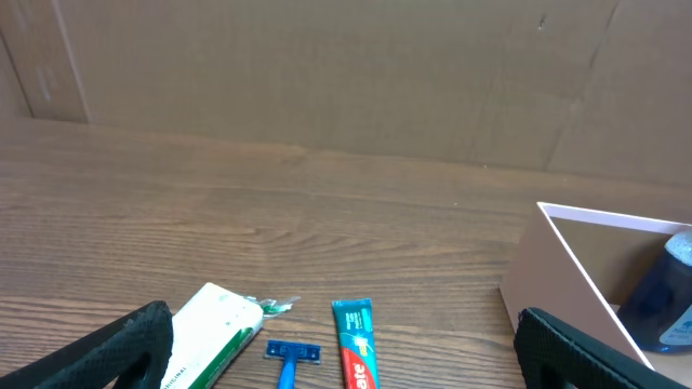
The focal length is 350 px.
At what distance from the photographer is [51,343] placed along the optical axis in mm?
256

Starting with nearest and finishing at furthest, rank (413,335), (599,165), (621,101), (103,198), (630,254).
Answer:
(413,335), (630,254), (103,198), (621,101), (599,165)

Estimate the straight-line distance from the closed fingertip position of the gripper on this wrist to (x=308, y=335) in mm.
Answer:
209

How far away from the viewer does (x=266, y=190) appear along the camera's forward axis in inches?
18.75

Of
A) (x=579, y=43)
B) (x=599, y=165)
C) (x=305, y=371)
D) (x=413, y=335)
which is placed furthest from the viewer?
(x=599, y=165)

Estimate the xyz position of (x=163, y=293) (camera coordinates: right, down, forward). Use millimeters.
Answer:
(-161, 86, 306)

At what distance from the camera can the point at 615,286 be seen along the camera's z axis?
0.341 metres

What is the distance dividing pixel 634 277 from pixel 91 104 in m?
0.776

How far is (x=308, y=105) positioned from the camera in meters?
0.575

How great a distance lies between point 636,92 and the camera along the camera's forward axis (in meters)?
0.561

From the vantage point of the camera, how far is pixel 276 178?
0.506 meters

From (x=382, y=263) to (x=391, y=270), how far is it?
1.4cm

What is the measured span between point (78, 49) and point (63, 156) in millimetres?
171

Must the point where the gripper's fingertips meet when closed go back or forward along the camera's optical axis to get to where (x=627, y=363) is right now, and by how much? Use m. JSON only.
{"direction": "back", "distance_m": 0.031}

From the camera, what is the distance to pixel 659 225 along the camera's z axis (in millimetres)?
304

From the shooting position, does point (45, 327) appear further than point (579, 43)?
No

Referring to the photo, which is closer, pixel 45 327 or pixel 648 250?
pixel 45 327

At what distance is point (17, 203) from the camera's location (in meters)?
0.391

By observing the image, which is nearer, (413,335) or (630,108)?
(413,335)

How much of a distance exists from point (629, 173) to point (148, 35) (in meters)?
0.846

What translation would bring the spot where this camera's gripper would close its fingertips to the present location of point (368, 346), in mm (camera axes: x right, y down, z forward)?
(17, 80, 169)

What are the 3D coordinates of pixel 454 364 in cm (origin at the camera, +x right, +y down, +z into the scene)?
(8.5, 13.4, 27.7)

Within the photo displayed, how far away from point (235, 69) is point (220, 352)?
442 millimetres

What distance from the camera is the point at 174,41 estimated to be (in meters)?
0.524

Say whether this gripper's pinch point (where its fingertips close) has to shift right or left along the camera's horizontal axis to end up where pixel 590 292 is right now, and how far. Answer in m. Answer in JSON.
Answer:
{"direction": "right", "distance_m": 0.152}

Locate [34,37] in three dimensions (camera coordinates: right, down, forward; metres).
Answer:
(-0.470, -0.238, 0.523)

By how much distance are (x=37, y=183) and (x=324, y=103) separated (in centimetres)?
40.0
